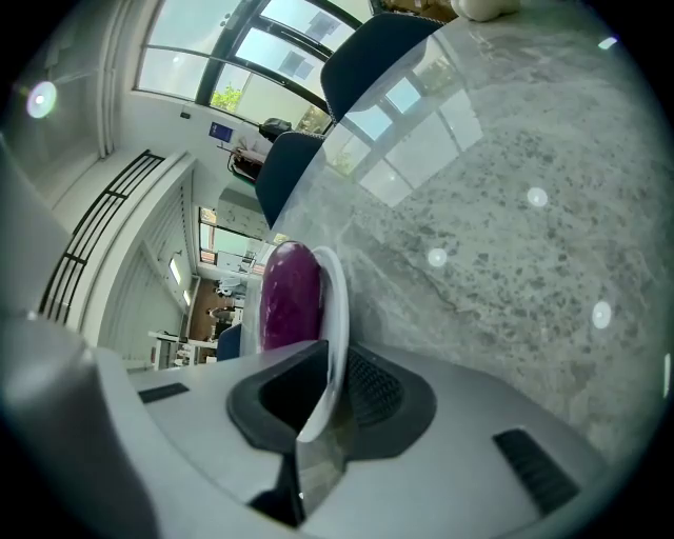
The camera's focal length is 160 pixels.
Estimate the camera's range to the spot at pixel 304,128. It's 2.50 metres away.
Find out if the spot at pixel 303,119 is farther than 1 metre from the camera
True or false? True
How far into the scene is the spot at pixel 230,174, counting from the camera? I'd estimate 2.77 metres.
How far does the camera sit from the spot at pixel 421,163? I'd say 0.09 metres.
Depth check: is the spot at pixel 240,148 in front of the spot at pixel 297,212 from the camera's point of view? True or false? False
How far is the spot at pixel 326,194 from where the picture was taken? It's roughly 0.20 metres from the lens.
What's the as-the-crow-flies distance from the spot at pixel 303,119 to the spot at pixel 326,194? I get 3.47 metres.
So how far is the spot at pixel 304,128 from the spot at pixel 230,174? roughly 1.83 metres
